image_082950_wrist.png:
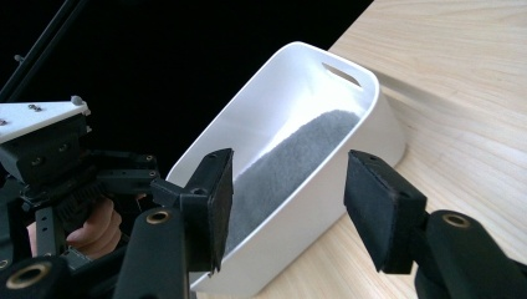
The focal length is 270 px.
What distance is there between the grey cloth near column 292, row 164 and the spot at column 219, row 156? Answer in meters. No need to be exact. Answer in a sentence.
They're about 0.19 meters apart.
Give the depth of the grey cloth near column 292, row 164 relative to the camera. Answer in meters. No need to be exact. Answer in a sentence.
The grey cloth near column 292, row 164 sits about 0.28 meters away.
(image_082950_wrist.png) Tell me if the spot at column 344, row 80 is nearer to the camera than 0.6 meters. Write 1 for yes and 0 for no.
1
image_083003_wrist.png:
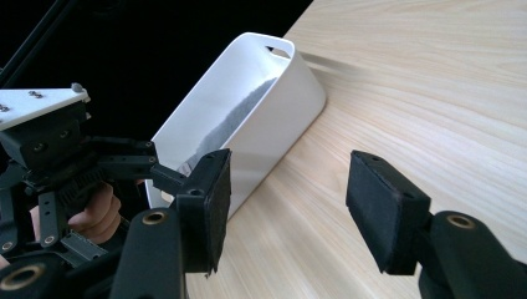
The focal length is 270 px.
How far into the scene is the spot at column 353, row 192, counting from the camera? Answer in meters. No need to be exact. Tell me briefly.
Depth: 0.10 meters.
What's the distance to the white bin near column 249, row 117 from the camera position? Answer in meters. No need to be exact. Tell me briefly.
0.31 meters from the camera.
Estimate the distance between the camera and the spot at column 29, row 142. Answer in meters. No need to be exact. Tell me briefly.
About 0.19 meters.
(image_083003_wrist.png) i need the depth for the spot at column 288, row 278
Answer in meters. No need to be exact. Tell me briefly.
Estimated at 0.28 meters.
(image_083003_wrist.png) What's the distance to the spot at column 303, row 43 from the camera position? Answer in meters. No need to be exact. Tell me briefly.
0.50 meters from the camera.
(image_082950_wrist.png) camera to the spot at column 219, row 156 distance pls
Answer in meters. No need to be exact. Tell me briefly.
Depth: 0.10 meters.
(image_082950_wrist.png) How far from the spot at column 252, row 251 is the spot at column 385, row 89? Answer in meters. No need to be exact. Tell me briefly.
Roughly 0.25 meters.
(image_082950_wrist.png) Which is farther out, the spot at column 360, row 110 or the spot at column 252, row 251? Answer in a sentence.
The farther one is the spot at column 360, row 110.
